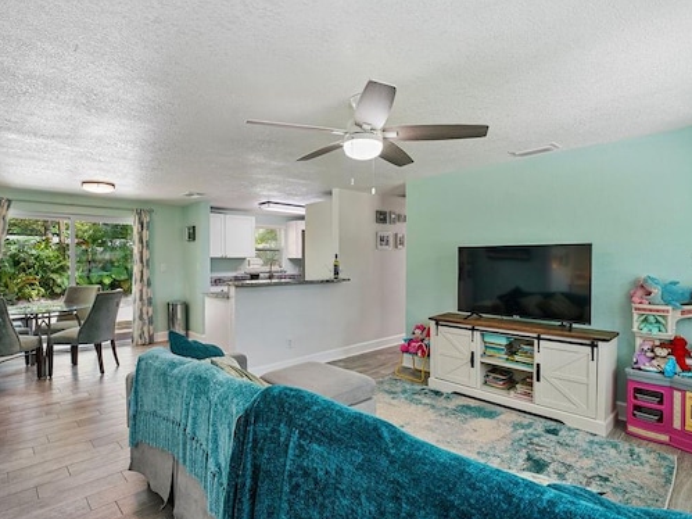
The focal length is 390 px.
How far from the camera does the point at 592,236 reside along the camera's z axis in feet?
11.9

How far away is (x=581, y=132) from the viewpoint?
3166mm

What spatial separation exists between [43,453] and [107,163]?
2.62 metres

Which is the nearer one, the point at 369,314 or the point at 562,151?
the point at 562,151

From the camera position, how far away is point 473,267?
13.6 ft

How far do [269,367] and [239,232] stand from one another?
11.1 ft

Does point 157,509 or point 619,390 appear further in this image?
point 619,390

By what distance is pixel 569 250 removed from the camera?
352 centimetres

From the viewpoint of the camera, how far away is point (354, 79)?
214 centimetres

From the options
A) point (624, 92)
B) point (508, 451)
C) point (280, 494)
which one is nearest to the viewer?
point (280, 494)

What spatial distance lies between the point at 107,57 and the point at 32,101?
3.02 feet

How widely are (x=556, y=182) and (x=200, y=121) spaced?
3.24m

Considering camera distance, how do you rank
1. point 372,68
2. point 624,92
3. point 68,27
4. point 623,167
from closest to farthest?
point 68,27 < point 372,68 < point 624,92 < point 623,167

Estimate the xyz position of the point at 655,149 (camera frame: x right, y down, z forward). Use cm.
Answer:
(249, -89, 326)

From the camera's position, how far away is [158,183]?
493 cm

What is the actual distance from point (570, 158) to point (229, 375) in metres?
3.57

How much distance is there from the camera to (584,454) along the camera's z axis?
283 cm

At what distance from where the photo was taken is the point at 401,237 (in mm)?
6403

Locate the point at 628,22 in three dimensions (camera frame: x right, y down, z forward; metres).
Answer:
(1.19, -1.00, 1.70)

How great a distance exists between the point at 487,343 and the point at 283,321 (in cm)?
238

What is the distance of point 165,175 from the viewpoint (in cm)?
445

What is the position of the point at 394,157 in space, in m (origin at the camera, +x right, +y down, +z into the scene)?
(0.32, -0.68, 2.62)
